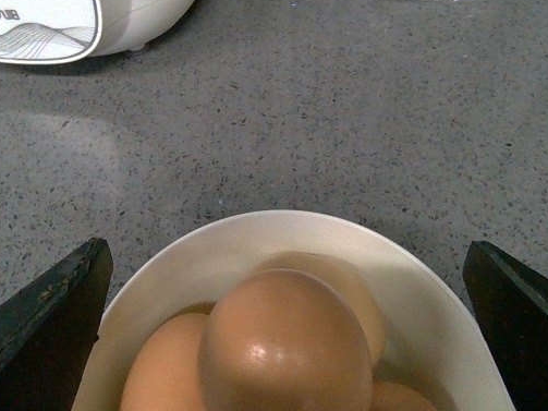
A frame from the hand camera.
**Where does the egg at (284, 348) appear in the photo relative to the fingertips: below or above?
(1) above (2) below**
(2) below

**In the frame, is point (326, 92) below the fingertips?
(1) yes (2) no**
(2) no

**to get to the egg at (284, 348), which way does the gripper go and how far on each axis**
0.0 centimetres right, then 1.0 centimetres down, then 1.8 centimetres back

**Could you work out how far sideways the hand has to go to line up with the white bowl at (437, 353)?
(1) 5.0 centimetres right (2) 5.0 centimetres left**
(1) 5.0 centimetres right

